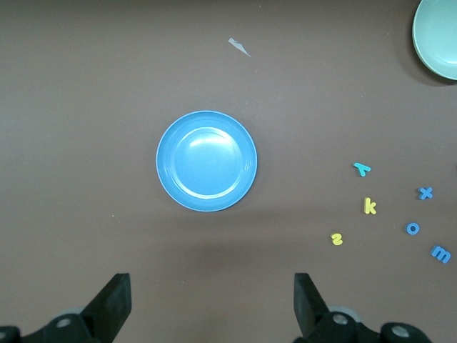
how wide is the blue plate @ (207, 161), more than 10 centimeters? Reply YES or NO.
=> YES
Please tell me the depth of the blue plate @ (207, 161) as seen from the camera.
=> 22.0 inches
